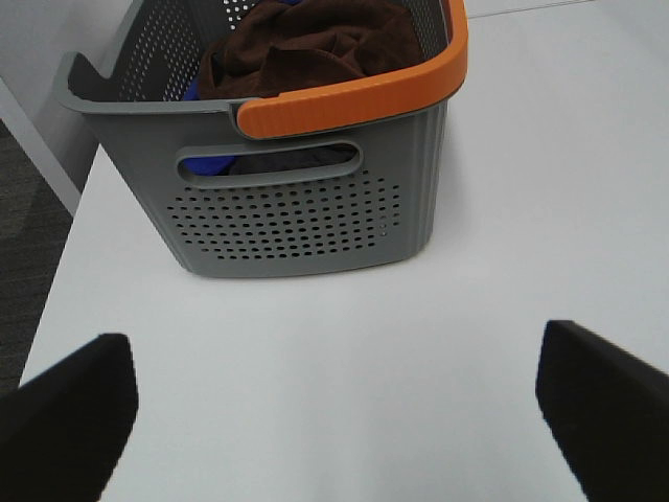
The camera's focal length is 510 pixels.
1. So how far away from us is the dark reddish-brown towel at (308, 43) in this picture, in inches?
21.3 inches
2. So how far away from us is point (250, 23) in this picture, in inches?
21.5 inches
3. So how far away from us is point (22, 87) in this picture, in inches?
20.7 inches
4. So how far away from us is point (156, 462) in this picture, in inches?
14.1 inches
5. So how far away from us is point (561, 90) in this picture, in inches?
22.7 inches
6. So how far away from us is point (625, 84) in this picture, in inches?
22.5 inches
